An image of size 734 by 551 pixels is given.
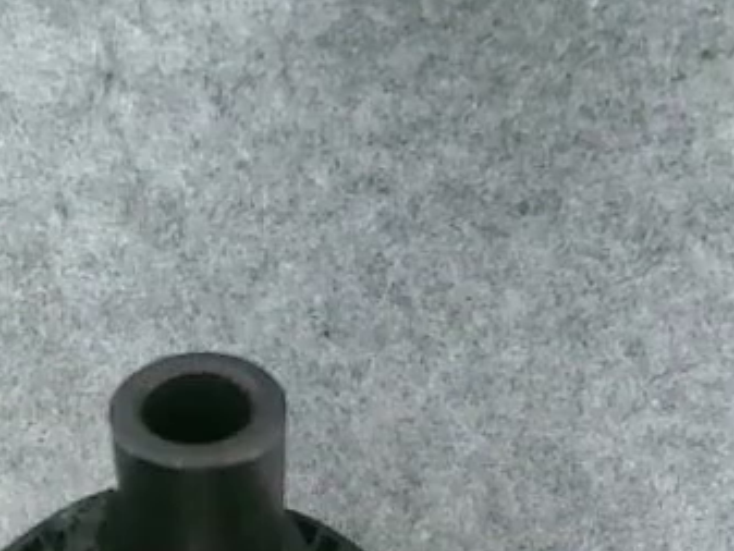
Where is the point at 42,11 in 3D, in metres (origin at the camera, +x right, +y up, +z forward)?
(-0.078, 0.064, 0.238)

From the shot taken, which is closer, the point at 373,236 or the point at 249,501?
the point at 249,501

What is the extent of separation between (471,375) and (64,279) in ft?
0.348

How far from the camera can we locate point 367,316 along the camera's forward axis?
25.0 cm

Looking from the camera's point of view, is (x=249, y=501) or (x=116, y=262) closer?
(x=249, y=501)

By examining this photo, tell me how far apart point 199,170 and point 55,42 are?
46 millimetres

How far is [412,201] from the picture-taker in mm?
249

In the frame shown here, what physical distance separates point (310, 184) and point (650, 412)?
0.104 meters

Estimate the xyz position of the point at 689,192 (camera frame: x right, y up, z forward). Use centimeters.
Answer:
(7.9, 2.0, 25.6)

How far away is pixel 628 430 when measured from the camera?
25.8cm

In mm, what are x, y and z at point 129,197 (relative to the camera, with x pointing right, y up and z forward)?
(-59, 20, 242)

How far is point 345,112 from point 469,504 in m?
0.105

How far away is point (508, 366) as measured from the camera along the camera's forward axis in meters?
0.254

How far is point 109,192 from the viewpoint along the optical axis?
0.241 m

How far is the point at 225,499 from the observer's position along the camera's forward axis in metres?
0.109

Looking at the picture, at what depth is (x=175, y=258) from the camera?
244 mm

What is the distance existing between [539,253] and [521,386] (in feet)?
0.111

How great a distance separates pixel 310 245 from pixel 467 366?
5.1 cm

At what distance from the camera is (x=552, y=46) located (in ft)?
0.823

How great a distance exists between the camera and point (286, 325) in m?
0.248
